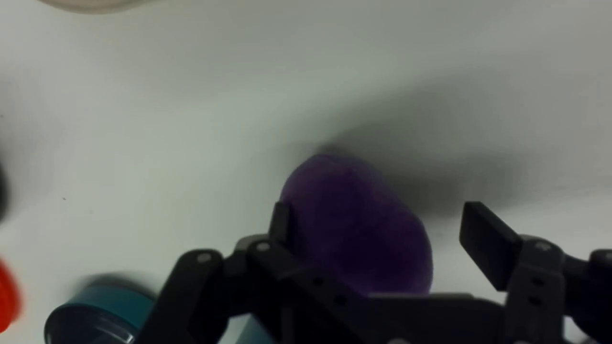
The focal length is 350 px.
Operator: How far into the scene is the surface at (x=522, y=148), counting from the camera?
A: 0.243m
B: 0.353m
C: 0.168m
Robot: C
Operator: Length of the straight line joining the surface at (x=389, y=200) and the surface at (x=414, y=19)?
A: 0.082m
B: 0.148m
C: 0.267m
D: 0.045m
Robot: A
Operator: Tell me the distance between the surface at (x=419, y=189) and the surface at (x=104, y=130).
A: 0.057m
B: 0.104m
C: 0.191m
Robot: C
